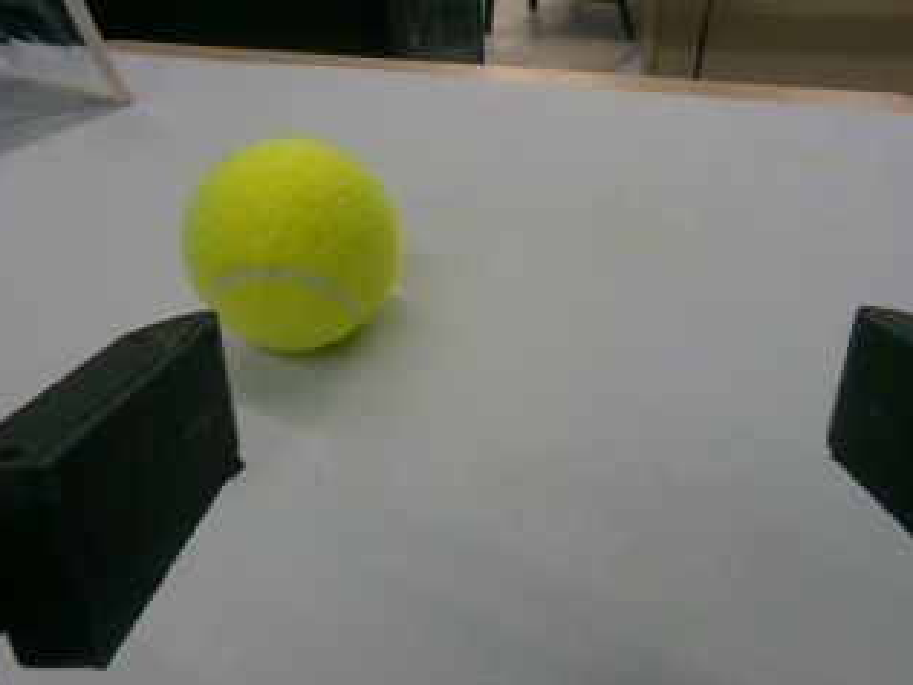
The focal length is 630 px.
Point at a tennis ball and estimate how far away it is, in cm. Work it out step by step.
Location: (290, 232)
Edge pixels: (220, 162), (362, 322)
Span in pixels = √((362 − 220)² + (322 − 162)²) = 214 px
Actual span ≈ 6.1 cm
Depth = focal length × actual span ÷ span in pixels = 630 × 6.1 ÷ 214 = 18.0 cm
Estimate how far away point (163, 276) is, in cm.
25.8
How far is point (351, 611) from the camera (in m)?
0.139
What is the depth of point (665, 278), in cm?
23.0
